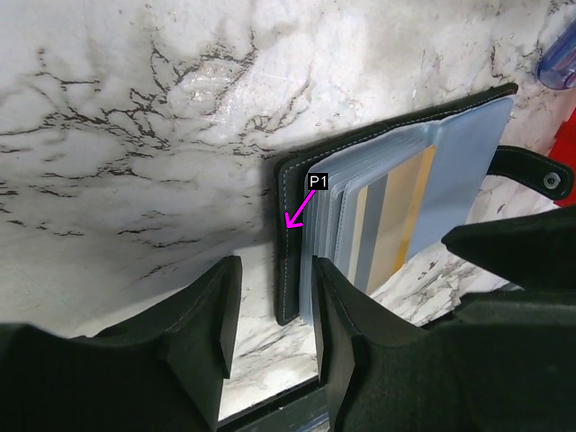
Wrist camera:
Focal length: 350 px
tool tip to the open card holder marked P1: 2 cm
